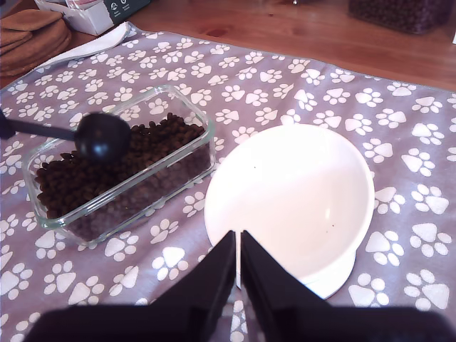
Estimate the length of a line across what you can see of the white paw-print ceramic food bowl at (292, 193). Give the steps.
Real span ≈ 13.0 cm
Opposite edges: (221, 163), (365, 232)
Span in the image = sqrt((365 - 221)^2 + (232 - 163)^2) = 160 px
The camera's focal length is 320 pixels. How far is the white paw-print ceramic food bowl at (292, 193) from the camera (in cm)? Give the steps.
Depth = focal length * real span / span in the image = 320 * 13.0 / 160 = 26.0 cm
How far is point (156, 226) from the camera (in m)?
0.333
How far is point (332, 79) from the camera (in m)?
0.440
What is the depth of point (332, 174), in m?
0.258
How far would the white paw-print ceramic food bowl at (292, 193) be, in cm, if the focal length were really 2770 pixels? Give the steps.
Depth = focal length * real span / span in the image = 2770 * 13.0 / 160 = 225.1 cm
